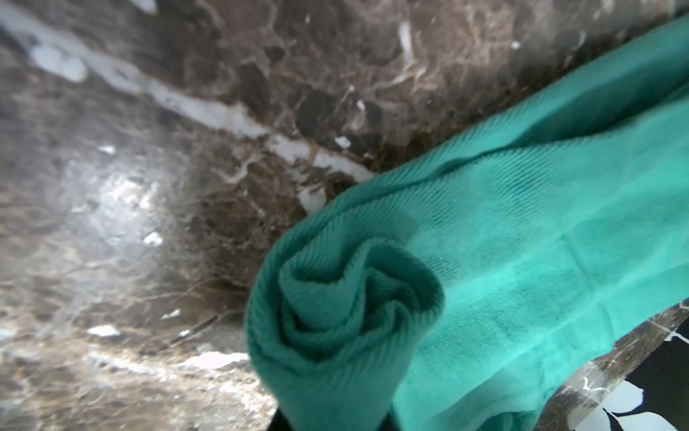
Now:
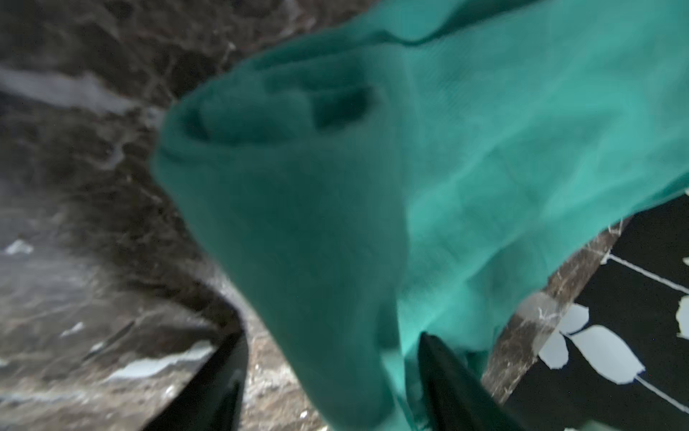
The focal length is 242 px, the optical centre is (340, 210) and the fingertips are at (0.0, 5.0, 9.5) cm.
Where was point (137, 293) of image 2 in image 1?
[225, 292]
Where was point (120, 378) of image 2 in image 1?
[193, 364]
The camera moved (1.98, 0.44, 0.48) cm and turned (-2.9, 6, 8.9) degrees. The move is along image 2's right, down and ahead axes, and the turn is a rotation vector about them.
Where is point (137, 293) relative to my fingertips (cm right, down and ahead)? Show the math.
In image 1: (225, 292)
Lens distortion: small
Corrected for the turn = (225, 292) rotated by (2.9, -6, -8.9) degrees = (209, 302)
Disparity in x = 209 - 137 = 72 px
Pixels from centre = 209 - 340 = -131 px
Depth = (focal length × move right - pixels from centre × move ahead) / disparity = (242 × 1.98 - (-131) × 0.48) / 72 = (479.16 - (-62.88)) / 72 = 542.04 / 72 = 7.5 cm
Right of the camera ≈ -6.3 cm
Down from the camera ≈ 2.4 cm
Offset = (right, down, depth) - fingertips = (-6.3, 2.4, 7.5) - (0.0, 5.0, 9.5) = (-6.3, -2.6, -2.0) cm
Would the fingertips close on that exact spot? no
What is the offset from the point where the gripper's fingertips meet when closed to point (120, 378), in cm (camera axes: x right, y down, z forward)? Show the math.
In image 1: (193, 364)
Lens distortion: small
Corrected for the turn = (193, 364) rotated by (2.9, -6, -8.9) degrees = (188, 380)
Disparity in x = 188 - 120 = 68 px
Pixels from centre = 188 - 340 = -152 px
Depth = (focal length × move right - pixels from centre × move ahead) / disparity = (242 × 1.98 - (-152) × 0.48) / 68 = (479.16 - (-72.96)) / 68 = 552.12 / 68 = 8.1 cm
Right of the camera ≈ -7.4 cm
Down from the camera ≈ 5.3 cm
Offset = (right, down, depth) - fingertips = (-7.4, 5.3, 8.1) - (0.0, 5.0, 9.5) = (-7.4, 0.3, -1.4) cm
Would the fingertips close on that exact spot? no
